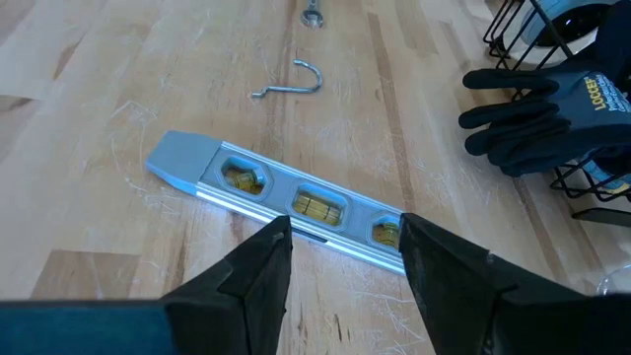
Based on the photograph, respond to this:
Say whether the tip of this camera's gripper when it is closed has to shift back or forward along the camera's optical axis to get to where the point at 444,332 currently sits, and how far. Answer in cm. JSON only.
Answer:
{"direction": "back", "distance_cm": 3.2}

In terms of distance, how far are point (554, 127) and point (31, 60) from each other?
393 millimetres

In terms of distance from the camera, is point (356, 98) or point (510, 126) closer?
point (510, 126)

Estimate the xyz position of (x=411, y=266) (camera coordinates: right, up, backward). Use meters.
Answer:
(0.029, -0.027, -0.095)

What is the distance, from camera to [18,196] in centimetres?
18.0

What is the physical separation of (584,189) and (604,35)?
12.6 centimetres

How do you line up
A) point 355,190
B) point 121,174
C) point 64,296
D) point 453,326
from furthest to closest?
1. point 355,190
2. point 121,174
3. point 64,296
4. point 453,326

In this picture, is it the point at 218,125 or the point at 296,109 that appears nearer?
the point at 218,125

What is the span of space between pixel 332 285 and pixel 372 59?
24.6 cm

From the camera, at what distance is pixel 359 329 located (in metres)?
0.188

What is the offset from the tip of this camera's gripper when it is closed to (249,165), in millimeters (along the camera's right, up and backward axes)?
(-54, 25, -106)

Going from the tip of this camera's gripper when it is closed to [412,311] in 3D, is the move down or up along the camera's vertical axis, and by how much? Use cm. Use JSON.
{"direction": "down", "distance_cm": 6.8}

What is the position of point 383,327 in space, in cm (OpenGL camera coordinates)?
(4.2, -9.3, -19.2)

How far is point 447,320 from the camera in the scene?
0.076 metres

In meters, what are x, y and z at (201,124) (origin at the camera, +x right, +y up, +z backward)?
(-0.085, 0.038, -0.241)

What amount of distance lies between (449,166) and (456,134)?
45mm

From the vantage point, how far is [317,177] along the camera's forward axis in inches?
9.51

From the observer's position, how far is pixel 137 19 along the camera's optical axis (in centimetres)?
28.6

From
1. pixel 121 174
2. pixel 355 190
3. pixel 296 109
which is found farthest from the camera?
pixel 296 109

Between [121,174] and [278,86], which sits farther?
[278,86]

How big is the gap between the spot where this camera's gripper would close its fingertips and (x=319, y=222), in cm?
9.7

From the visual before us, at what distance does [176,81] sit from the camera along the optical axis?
25.7 cm

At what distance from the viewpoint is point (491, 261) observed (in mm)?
70

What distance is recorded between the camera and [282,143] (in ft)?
0.821

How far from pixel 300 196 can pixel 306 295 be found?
63 millimetres

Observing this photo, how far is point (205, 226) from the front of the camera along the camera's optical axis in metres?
0.199

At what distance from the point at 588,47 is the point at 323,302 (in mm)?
293
